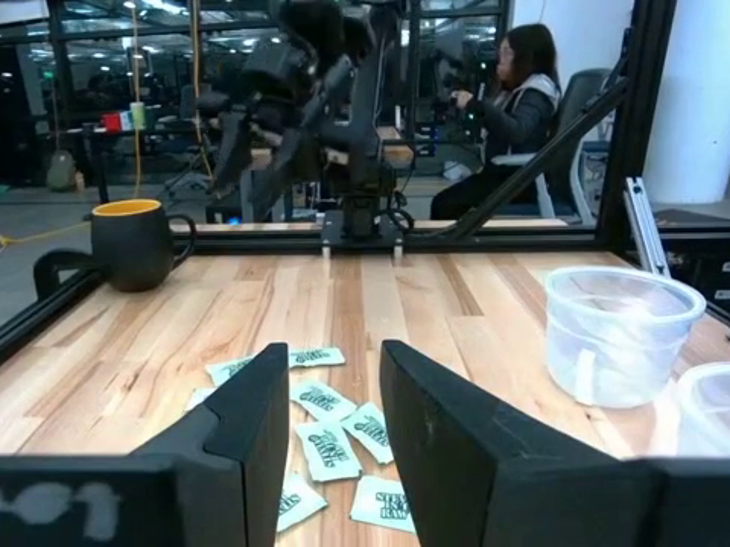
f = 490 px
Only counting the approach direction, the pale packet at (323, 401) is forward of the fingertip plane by 0.249 metres.
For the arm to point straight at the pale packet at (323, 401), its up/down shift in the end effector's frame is 0.178 metres down.
